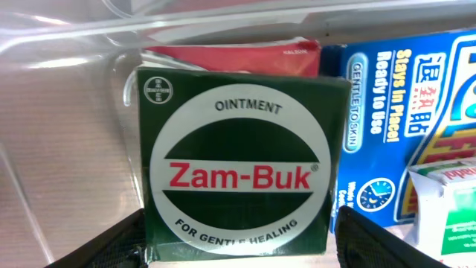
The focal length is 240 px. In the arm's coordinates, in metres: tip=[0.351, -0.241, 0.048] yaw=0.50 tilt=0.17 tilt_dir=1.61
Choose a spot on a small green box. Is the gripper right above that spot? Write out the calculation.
Small green box: at (242, 130)
Spot straight below the gripper: (237, 220)
Gap right in the image ≈ 0.000 m
Gap up in the image ≈ 0.041 m
Image right, in the arm's axes = (cos(yaw), sin(yaw)) = (cos(0.50), sin(0.50)) = (0.878, 0.479)
Image up, in the arm's axes = (-sin(yaw), cos(yaw)) = (-0.479, 0.878)
Move = gap right * image right + gap up * image up = 0.000 * (0.878, 0.479) + 0.041 * (-0.479, 0.878) = (-0.020, 0.036) m
Target = tip + move = (0.351, -0.241) + (-0.020, 0.036) = (0.331, -0.205) m
Distance to move = sqrt((-0.020)^2 + 0.036^2) = 0.041 m
Lined up (within 0.02 m)? 0.041 >= 0.02, so no
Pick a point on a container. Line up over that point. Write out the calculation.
Container: at (71, 41)
Spot straight below the gripper: (237, 220)
Gap right in the image ≈ -0.085 m
Gap up in the image ≈ 0.069 m
Image right, in the arm's axes = (cos(yaw), sin(yaw)) = (cos(0.50), sin(0.50)) = (0.878, 0.479)
Image up, in the arm's axes = (-sin(yaw), cos(yaw)) = (-0.479, 0.878)
Move = gap right * image right + gap up * image up = -0.085 * (0.878, 0.479) + 0.069 * (-0.479, 0.878) = (-0.108, 0.020) m
Target = tip + move = (0.351, -0.241) + (-0.108, 0.020) = (0.243, -0.221) m
Distance to move = sqrt((-0.108)^2 + 0.020^2) = 0.110 m
Already lined up (within 0.02 m)? 0.110 >= 0.02, so no
